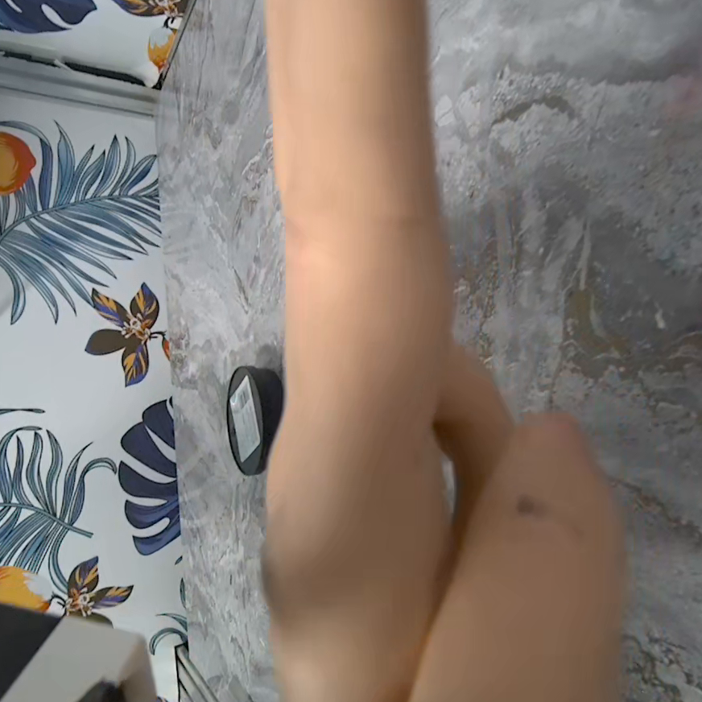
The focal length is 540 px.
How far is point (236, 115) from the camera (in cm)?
46.1
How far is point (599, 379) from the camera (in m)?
0.188
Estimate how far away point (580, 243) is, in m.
0.192
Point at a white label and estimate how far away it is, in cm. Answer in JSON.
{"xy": [242, 404], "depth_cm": 43.2}
